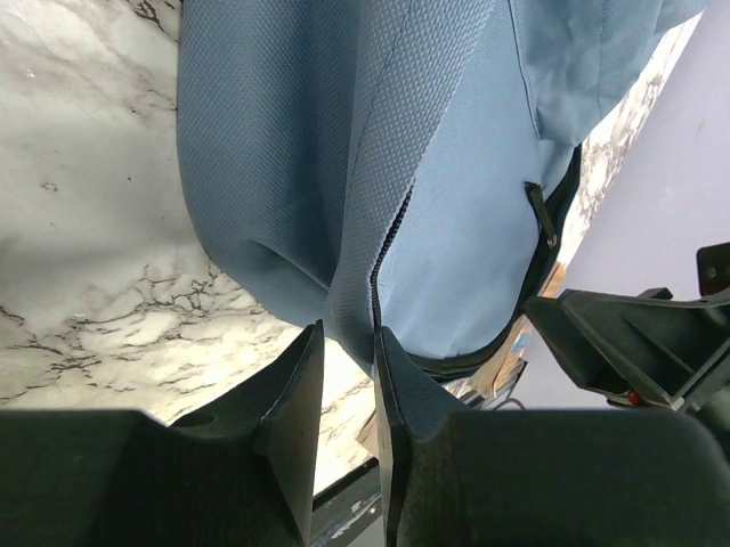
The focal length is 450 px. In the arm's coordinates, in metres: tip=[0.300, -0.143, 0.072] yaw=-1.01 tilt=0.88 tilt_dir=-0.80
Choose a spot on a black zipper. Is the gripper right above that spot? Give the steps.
Black zipper: at (379, 313)
Spot straight below the gripper: (348, 335)
Offset right in the picture ≈ 0.009 m
Offset up in the picture ≈ 0.007 m
Picture right, in the arm's axes = (cos(yaw), sin(yaw)) = (cos(-1.01), sin(-1.01)) = (0.532, -0.847)
Picture up, in the arm's axes = (-sin(yaw), cos(yaw)) = (0.847, 0.532)
Move = offset right × picture right + offset up × picture up = 0.009 × (0.532, -0.847) + 0.007 × (0.847, 0.532) = (0.011, -0.004) m
Target = tip + move = (0.300, -0.143) + (0.011, -0.004) = (0.311, -0.147) m
Length of the move = √(0.011² + (-0.004)²) = 0.012 m
Lined up (within 0.02 m)? 0.012 < 0.02, so yes
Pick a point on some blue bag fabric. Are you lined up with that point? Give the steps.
Blue bag fabric: at (363, 139)
Spot straight below the gripper: (348, 335)
Offset right in the picture ≈ 0.008 m
Offset up in the picture ≈ 0.066 m
Picture right, in the arm's axes = (cos(yaw), sin(yaw)) = (cos(-1.01), sin(-1.01)) = (0.532, -0.847)
Picture up, in the arm's axes = (-sin(yaw), cos(yaw)) = (0.847, 0.532)
Move = offset right × picture right + offset up × picture up = 0.008 × (0.532, -0.847) + 0.066 × (0.847, 0.532) = (0.060, 0.028) m
Target = tip + move = (0.300, -0.143) + (0.060, 0.028) = (0.360, -0.115) m
Length of the move = √(0.060² + 0.028²) = 0.066 m
Lined up (within 0.02 m)? 0.066 ≥ 0.02, so no
